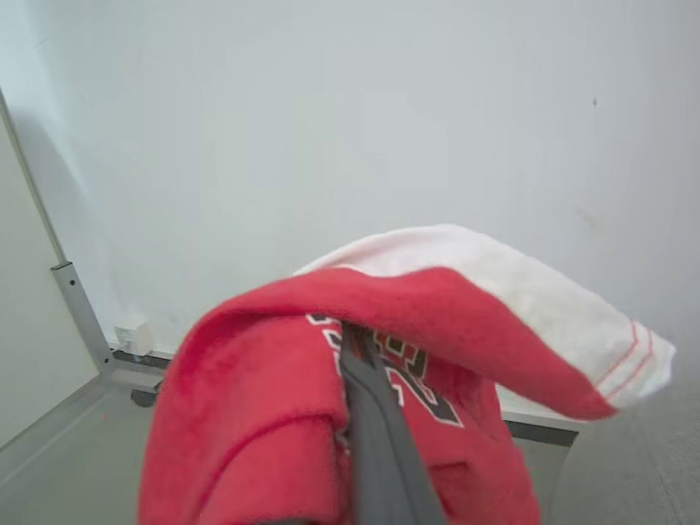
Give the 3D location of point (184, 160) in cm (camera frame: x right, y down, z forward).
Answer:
(-33.3, -20.3, 71.7)

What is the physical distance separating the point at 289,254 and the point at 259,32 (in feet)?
1.218

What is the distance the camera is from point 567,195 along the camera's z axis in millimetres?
514

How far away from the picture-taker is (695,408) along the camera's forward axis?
12.12 inches

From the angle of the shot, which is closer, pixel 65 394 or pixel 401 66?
pixel 401 66

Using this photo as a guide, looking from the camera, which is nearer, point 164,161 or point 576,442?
point 576,442

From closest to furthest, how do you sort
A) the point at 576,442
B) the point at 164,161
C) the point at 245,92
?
the point at 576,442 < the point at 245,92 < the point at 164,161

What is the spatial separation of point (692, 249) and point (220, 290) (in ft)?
2.750

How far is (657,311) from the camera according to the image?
526mm

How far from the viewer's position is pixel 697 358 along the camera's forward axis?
52.8cm

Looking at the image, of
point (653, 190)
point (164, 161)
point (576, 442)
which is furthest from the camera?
point (164, 161)

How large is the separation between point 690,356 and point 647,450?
356 mm

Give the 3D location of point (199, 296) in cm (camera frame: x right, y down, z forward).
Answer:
(-36.5, 8.2, 84.5)

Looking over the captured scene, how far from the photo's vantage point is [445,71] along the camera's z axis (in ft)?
1.680

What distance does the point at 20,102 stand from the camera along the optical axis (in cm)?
82.2

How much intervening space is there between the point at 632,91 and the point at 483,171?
7.59 inches

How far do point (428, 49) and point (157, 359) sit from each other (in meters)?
0.971

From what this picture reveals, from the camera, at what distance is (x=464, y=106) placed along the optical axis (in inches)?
20.43

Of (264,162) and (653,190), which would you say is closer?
(653,190)

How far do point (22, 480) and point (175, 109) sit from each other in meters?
0.836

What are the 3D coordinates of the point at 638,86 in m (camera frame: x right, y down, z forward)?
(0.350, -0.214, 0.445)

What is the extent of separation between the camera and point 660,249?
497 millimetres

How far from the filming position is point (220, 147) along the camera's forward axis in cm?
67.9
